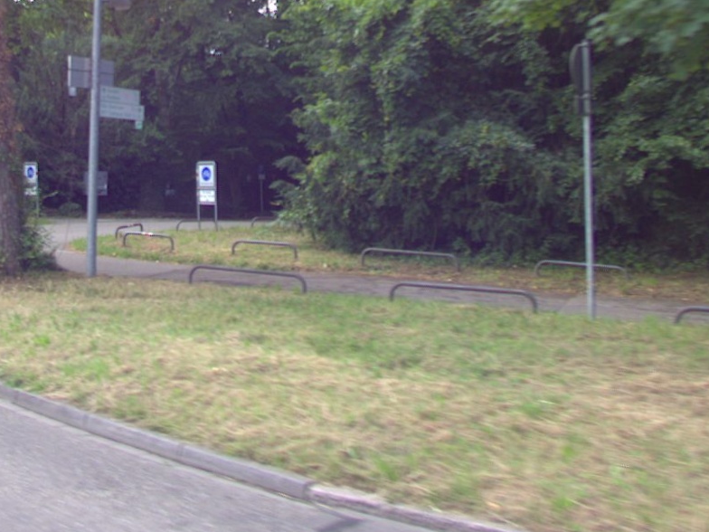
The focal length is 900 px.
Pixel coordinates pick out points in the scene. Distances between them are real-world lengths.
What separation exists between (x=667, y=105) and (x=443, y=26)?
165 inches

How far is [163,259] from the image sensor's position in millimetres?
19025

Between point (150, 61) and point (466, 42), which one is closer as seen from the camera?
point (466, 42)

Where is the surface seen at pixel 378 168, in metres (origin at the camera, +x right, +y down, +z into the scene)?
(0.46, -1.91, 18.69)

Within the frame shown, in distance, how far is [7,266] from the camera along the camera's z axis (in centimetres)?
1368

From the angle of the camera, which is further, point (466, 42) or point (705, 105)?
point (466, 42)

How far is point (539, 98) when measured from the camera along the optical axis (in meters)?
18.5

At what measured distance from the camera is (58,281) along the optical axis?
13.9m

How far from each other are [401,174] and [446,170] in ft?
3.14

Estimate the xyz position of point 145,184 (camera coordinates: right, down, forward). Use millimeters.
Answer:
(-8491, -3165, 36200)

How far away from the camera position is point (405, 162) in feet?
59.3

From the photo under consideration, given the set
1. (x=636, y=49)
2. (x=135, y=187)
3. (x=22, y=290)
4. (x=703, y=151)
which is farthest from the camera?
(x=135, y=187)

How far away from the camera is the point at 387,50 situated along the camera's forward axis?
19.2m

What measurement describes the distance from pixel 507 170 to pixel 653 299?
3.53 meters

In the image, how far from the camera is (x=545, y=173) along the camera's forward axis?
57.0 ft

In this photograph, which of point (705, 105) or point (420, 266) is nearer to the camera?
point (705, 105)

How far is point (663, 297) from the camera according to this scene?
15784 millimetres

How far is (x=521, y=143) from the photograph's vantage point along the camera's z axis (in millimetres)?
17749

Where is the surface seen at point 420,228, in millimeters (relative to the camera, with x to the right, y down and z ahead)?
(1232, -735, 18570)

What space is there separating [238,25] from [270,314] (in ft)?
96.1

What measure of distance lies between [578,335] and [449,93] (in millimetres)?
10110

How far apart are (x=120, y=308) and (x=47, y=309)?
93 centimetres

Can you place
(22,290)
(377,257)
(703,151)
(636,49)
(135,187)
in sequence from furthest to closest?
(135,187) → (377,257) → (636,49) → (703,151) → (22,290)
